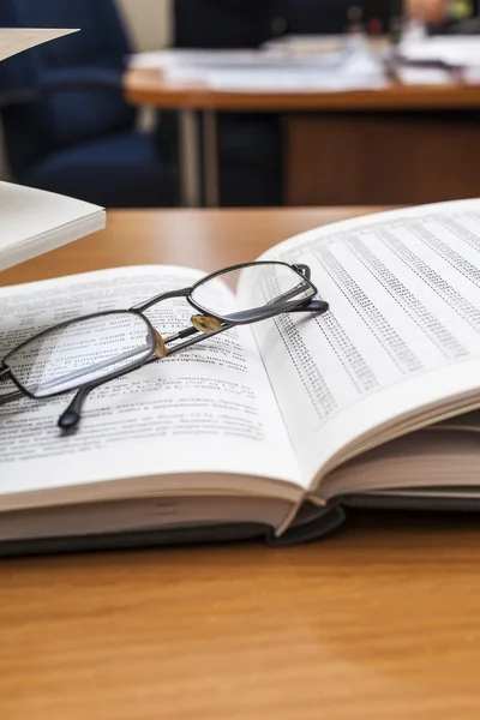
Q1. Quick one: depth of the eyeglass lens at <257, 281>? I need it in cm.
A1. Depth: 47.0 cm.

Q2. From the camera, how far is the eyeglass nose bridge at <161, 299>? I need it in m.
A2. The eyeglass nose bridge at <161, 299> sits about 0.441 m away.

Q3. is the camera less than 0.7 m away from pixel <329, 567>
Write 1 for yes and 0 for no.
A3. 1

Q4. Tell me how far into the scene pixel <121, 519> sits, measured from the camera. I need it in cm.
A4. About 38.9 cm from the camera.

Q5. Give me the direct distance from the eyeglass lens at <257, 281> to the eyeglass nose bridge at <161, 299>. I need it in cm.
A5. Best guess: 4.6 cm.

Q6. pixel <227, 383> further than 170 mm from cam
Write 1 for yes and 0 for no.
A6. 1

